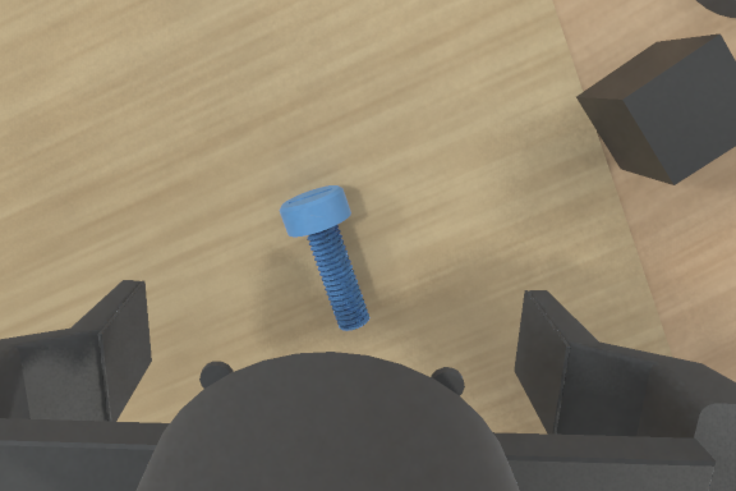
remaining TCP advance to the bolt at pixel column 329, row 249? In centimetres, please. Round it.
Still 5 cm.
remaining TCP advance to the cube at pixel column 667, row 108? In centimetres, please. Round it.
Still 4 cm.
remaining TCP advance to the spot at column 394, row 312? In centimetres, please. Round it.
Still 6 cm.
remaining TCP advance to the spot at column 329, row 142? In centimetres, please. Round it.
Still 7 cm.
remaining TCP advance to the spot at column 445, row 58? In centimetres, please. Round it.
Still 7 cm.
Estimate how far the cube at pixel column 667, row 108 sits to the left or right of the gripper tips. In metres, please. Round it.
Approximately 0.10 m to the right.
